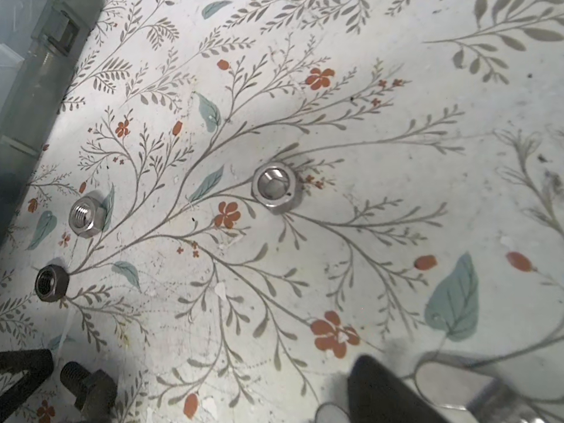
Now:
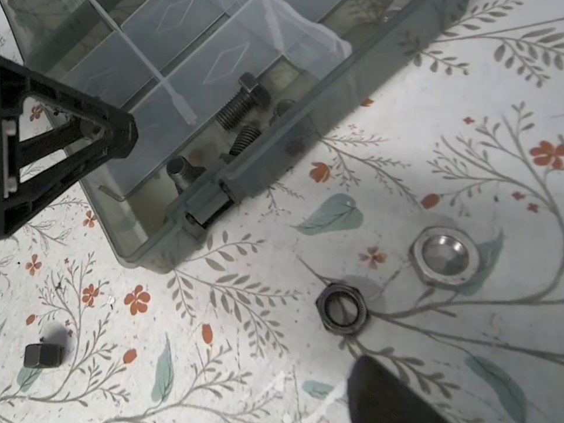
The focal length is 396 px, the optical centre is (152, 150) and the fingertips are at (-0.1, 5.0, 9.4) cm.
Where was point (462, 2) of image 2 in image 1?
[68, 65]
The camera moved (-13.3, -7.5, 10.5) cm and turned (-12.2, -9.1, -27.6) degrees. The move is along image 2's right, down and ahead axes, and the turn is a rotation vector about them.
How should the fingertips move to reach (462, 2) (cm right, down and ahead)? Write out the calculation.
In image 1: (68, 65)
Lens distortion: small
Corrected for the turn = (68, 65) rotated by (12.2, 9.1, 27.6) degrees = (199, -41)
Disparity in x = 199 − 462 = -263 px
Pixels from centre = 199 − 152 = 47 px
Depth = (focal length × move right − pixels from centre × move ahead) ÷ disparity = (396 × (-13.3) − 47 × 10.5) ÷ (-263) = (-5266.8 − 493.5) ÷ (-263) = -5760.3 ÷ (-263) = 21.9 cm
Right of the camera ≈ 17.3 cm
Down from the camera ≈ -7.7 cm
From the fingertips = (right, down, depth) − fingertips = (17.3, -7.7, 21.9) − (-0.1, 5.0, 9.4) = (17.4, -12.7, 12.5) cm
Between the fingers? no
